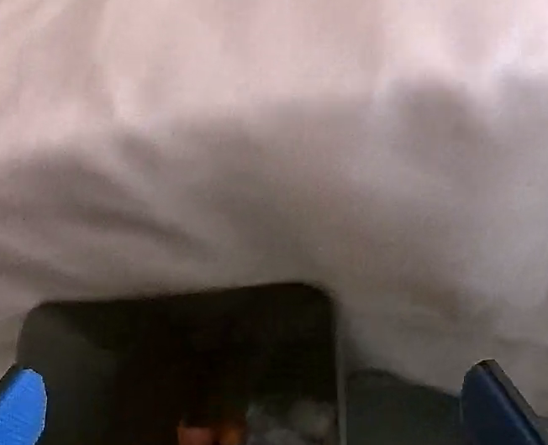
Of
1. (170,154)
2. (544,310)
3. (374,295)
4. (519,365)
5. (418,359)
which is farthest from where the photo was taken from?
(418,359)

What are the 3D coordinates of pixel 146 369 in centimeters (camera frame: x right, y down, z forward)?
(-9.8, 11.4, 38.0)

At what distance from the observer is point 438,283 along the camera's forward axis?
0.19m

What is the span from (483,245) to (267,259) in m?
0.09

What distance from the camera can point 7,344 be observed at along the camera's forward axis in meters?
0.31

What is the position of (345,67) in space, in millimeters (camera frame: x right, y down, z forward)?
(17, -36, 118)

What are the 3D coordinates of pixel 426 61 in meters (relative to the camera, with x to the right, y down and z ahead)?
(0.036, -0.037, 0.113)

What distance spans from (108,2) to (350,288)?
156 millimetres

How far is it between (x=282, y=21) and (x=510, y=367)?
22.2 centimetres

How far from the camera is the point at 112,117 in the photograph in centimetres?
13.2

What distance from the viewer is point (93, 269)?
220 mm

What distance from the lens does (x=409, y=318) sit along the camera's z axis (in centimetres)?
23.7

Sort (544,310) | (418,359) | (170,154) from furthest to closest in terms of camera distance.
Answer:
1. (418,359)
2. (544,310)
3. (170,154)

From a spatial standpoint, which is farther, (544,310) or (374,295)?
(374,295)

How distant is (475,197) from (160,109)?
0.09 meters

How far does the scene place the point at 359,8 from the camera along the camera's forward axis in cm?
12.5

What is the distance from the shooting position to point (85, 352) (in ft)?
1.00

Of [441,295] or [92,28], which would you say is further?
[441,295]

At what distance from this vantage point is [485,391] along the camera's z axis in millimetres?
99

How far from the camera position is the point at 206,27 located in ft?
0.45

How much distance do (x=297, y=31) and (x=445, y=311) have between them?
13.9cm

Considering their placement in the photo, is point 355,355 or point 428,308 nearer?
point 428,308

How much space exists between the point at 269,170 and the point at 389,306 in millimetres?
122
